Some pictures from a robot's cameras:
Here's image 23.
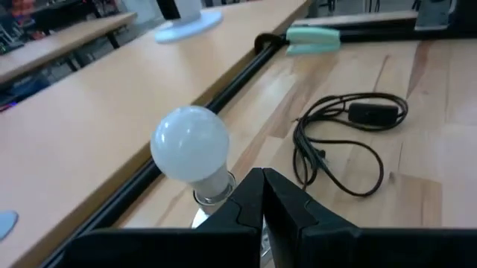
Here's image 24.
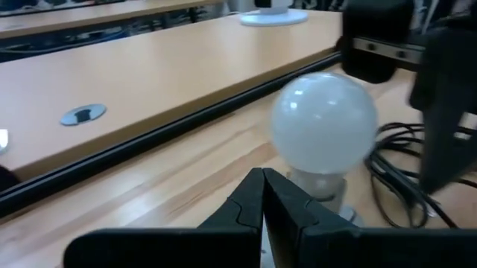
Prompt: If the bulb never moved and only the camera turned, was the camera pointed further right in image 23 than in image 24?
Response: yes

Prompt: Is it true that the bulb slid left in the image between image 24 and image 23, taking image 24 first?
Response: yes

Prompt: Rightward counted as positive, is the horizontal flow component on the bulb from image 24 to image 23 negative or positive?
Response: negative

